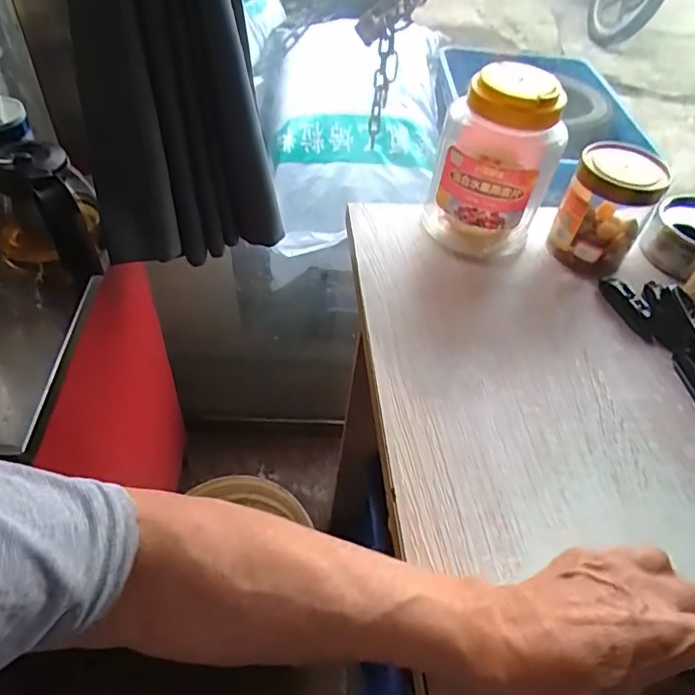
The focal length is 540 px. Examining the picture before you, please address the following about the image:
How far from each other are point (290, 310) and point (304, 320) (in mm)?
56

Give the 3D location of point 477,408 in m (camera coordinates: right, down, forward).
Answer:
(0.108, 0.051, 0.451)

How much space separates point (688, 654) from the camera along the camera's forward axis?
0.892 ft

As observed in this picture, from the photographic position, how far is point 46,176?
1.636 ft

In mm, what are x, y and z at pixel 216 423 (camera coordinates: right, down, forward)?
(-300, 175, 1246)

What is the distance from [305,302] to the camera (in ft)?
4.19

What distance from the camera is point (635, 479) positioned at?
42.1 centimetres

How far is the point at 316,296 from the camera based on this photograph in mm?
1267

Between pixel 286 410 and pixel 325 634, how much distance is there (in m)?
1.30

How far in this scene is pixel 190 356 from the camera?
4.563ft

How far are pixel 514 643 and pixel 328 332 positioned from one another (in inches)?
44.62

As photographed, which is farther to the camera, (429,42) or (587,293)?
(429,42)

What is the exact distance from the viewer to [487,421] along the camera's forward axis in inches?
17.41

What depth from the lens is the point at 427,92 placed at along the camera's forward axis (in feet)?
5.33

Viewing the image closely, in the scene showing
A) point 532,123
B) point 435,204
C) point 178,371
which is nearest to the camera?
point 532,123

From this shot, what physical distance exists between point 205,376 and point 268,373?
170 mm

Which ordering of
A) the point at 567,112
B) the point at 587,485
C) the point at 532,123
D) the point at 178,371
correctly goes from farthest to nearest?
the point at 178,371 → the point at 567,112 → the point at 532,123 → the point at 587,485

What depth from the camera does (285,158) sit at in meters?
1.15

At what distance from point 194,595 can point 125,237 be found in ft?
1.43

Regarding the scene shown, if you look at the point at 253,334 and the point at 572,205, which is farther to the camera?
the point at 253,334

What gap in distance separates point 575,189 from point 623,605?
1.339ft

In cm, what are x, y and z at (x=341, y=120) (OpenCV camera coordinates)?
(-1.2, -48.6, 116.2)

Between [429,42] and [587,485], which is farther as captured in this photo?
[429,42]
